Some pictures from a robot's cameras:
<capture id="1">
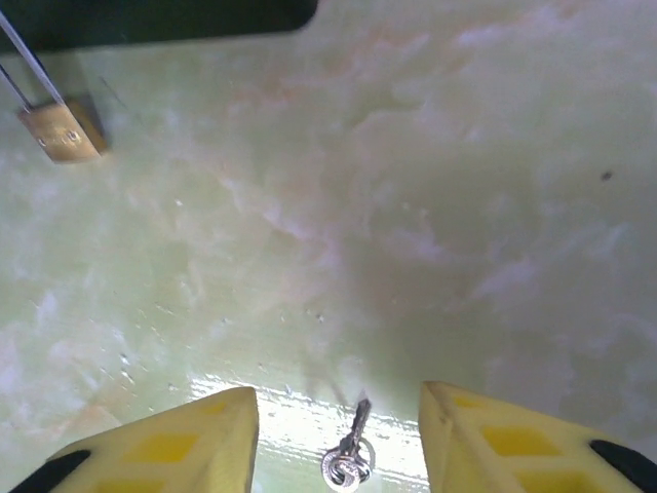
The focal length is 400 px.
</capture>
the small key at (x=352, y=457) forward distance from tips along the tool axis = 32 millimetres
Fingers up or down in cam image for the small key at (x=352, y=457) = down
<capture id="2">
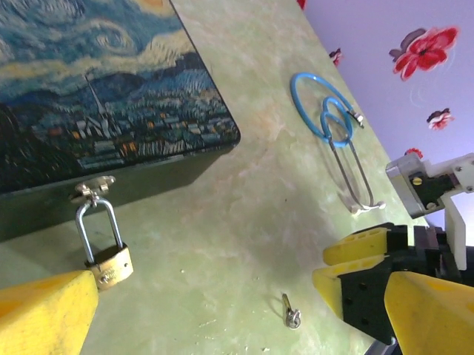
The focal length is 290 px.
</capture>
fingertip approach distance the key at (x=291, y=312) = 125 millimetres
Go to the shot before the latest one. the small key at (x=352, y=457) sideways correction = 6 millimetres right
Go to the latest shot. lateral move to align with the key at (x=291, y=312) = 53 millimetres right
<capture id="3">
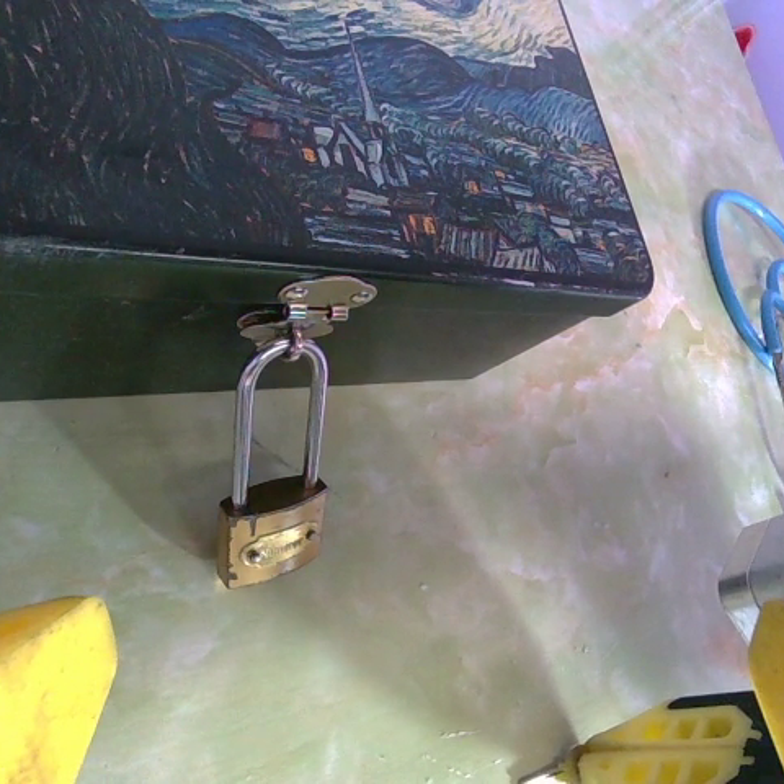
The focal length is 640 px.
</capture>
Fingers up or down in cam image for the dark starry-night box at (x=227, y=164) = up
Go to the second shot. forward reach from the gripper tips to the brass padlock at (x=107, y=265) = 77 millimetres
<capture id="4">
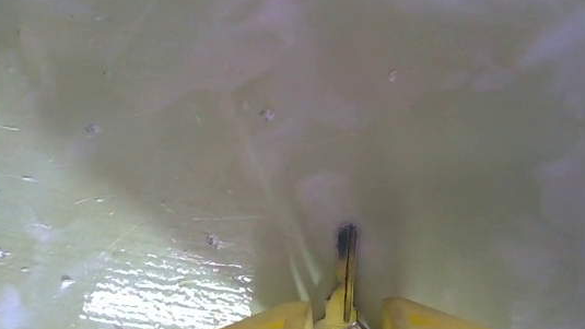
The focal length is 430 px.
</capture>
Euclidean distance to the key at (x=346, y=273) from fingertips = 10 millimetres
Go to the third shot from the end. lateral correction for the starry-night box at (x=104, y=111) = 88 millimetres left
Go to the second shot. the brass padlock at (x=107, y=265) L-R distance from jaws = 94 millimetres left
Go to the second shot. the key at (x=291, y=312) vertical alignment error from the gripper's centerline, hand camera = 196 millimetres down
